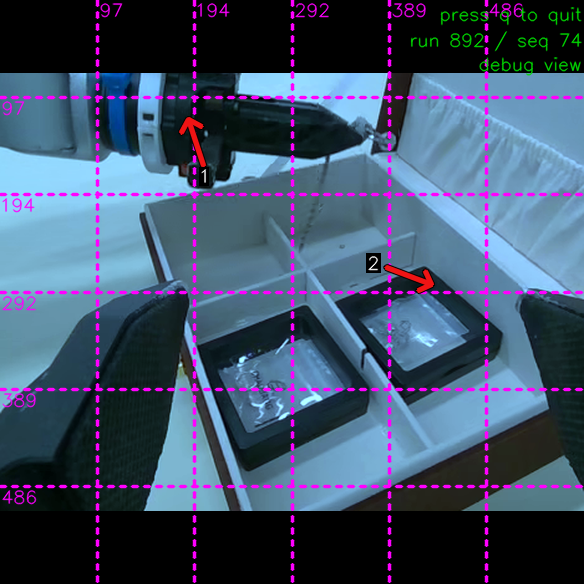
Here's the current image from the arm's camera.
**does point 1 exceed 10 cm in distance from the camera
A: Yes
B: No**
A

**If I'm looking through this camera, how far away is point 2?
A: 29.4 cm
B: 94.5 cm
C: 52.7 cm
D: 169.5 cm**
A

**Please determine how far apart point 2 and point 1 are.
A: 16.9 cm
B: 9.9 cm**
A

